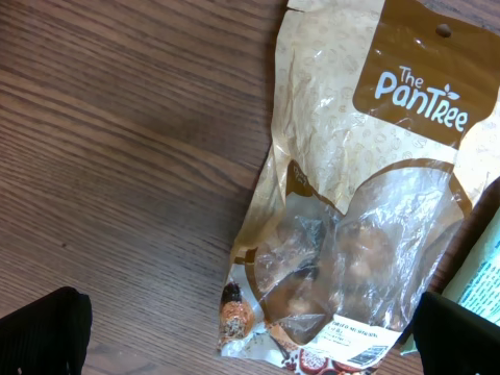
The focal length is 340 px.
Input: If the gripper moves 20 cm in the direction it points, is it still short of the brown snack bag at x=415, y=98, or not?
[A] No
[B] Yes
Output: A
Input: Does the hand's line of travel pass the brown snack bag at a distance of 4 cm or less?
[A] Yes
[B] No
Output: B
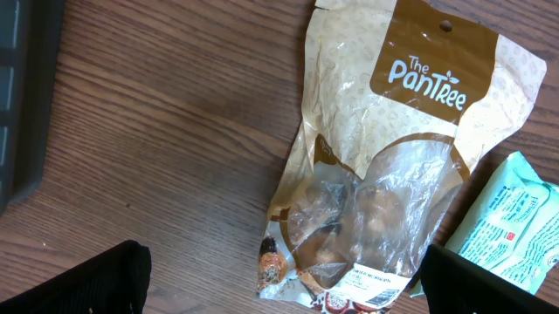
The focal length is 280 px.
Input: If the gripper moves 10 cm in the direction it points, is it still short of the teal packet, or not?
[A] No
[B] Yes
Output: A
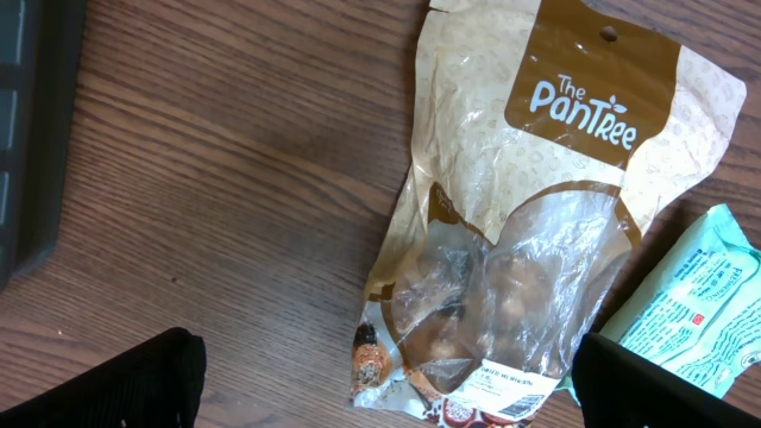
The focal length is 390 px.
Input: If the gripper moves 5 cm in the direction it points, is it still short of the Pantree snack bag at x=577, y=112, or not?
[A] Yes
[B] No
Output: A
